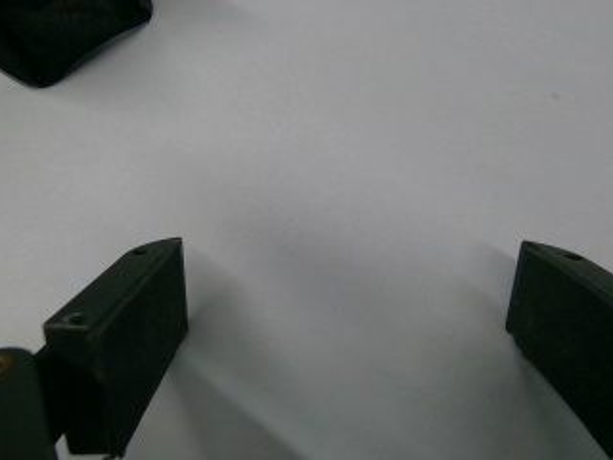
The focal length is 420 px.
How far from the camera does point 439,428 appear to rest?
9.0 centimetres

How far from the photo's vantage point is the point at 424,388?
0.308ft

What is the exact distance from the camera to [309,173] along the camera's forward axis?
123 millimetres

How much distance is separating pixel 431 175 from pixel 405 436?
7.1 centimetres

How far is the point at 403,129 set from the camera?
0.431 ft

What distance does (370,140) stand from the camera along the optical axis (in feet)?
0.423

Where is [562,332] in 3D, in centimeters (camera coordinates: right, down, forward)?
(4.5, 1.8, 7.3)

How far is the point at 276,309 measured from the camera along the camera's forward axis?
10.3 centimetres

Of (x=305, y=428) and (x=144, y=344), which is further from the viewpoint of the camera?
(x=305, y=428)

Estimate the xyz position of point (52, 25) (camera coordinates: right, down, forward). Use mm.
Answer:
(-83, -67, 134)

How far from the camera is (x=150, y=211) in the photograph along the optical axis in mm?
116

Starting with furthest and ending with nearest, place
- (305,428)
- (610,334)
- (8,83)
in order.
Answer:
(8,83) → (305,428) → (610,334)

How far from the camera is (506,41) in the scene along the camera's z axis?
5.99 inches

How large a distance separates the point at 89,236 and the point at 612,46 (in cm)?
18.7

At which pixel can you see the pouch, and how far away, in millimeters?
[45,29], 133 millimeters

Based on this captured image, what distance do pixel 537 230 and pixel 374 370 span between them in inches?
2.37

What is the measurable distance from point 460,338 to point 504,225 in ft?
0.117
